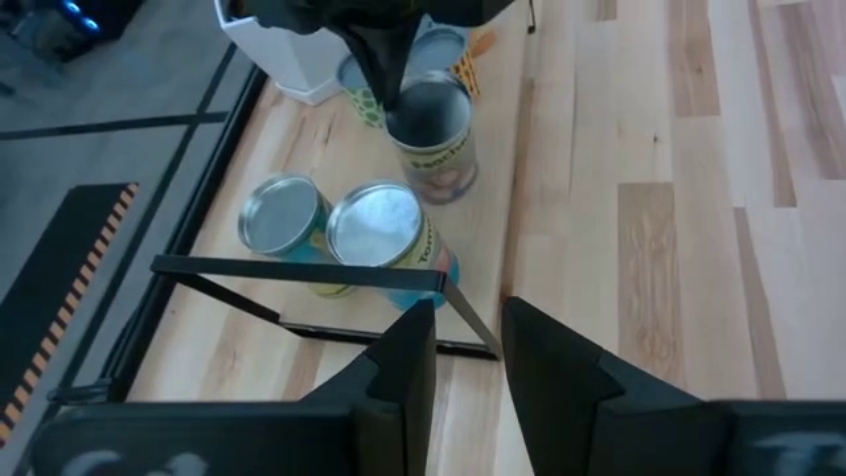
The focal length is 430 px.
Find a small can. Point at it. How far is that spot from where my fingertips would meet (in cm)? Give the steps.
Where the fingertips would meet: pixel (466, 317), depth ≈ 11.0 cm
Small can: pixel (384, 236), depth ≈ 28.3 cm
Forward = object depth - fingertip depth = 28.3 - 11.0 = 17.3 cm
Right of the fingertips ≈ -3.8 cm
Down from the fingertips ≈ -2.3 cm
Straight-line distance = sqrt(forward^2 + right^2 + down^2) = sqrt(17.3^2 + (-3.8)^2 + (-2.3)^2) = 17.9 cm
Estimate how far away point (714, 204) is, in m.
0.368
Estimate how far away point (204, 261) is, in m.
0.267
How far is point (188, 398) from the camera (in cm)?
44.0
